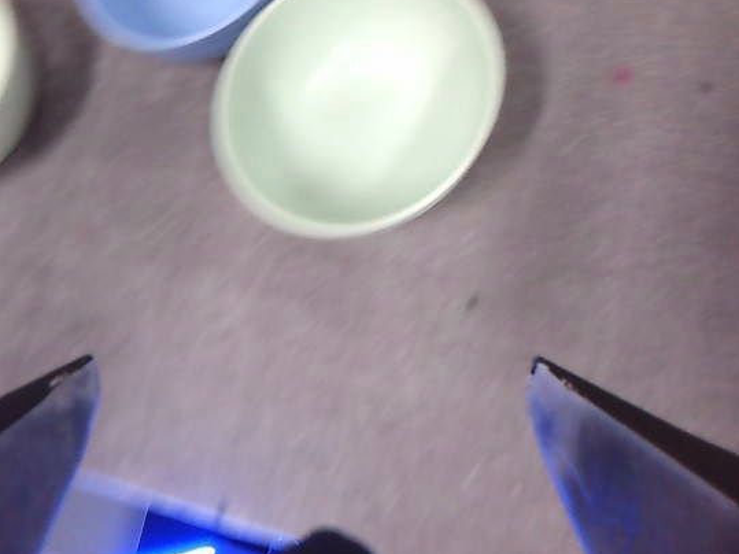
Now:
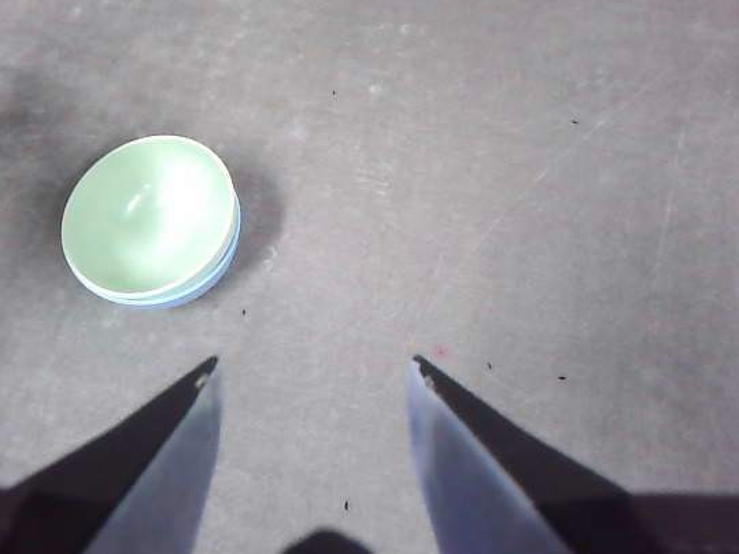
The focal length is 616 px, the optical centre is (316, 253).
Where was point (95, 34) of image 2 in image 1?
out of view
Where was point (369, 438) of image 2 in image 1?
[503, 210]
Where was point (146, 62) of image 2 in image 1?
out of view
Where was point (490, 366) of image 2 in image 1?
[699, 88]
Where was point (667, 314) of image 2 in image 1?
out of view
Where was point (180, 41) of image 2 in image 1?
out of view
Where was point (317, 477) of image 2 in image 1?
[429, 267]
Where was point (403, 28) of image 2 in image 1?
out of view
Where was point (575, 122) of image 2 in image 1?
out of view
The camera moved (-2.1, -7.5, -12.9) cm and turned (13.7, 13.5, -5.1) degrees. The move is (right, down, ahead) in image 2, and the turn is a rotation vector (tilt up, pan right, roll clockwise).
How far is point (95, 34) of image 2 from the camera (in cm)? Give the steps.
Same point in image 1: out of view, so can't triangulate
Depth by eye ≈ 63.1 cm
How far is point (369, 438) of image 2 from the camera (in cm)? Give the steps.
Same point in image 1: (503, 210)
Lens distortion: small
With the camera's turn undone = (503, 210) rotated by (-13.7, -13.5, 5.1) degrees = (350, 368)
Disparity in y = 368 - 438 = -70 px
Pixels from centre = 368 - 253 = 115 px
Depth = (focal length · move down - pixels from centre · move ahead) / disparity = (616 · (-7.5) - 115 · (-12.9)) / (-70) = (-4620 - (-1483.5)) / (-70) = -3136.5 / (-70) = 44.8 cm
